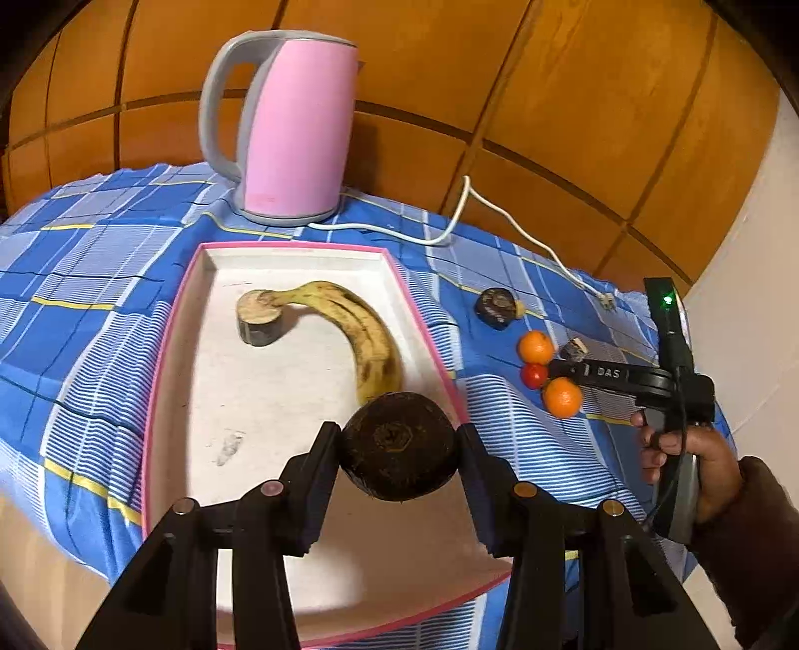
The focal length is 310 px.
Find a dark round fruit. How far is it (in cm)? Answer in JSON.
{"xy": [398, 450], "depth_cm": 9.9}
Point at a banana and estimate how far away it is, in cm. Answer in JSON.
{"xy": [378, 364], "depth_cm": 19.4}
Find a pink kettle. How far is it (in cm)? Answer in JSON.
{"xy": [295, 125], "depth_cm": 24.6}
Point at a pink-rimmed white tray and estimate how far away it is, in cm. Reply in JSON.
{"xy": [384, 565], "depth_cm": 13.6}
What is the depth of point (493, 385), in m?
0.226
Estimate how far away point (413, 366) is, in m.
0.238
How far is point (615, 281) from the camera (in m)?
0.587
